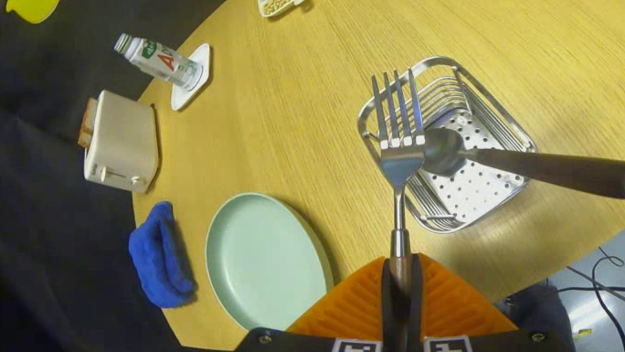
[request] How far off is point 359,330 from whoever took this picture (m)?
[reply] 0.088 m
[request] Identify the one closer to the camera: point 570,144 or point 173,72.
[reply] point 570,144
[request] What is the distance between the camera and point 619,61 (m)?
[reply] 0.131 m
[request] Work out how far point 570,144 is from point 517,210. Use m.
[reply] 0.074 m
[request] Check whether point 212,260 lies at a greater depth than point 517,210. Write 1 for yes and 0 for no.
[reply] 1
